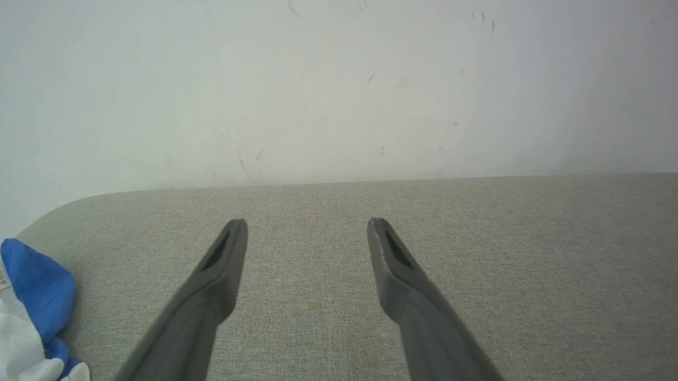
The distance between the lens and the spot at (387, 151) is 564 mm.
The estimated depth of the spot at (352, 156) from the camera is 565 mm.
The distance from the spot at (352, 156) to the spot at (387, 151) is 64 mm.
